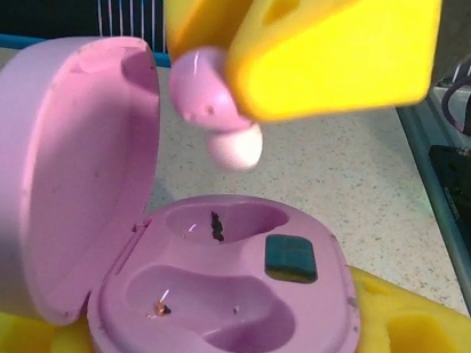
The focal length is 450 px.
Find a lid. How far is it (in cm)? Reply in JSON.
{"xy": [62, 159], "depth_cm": 6.7}
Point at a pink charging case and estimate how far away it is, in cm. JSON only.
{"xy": [249, 328], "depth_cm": 6.5}
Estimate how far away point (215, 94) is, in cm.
7.7
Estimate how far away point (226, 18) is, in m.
0.09
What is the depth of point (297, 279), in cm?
6.8
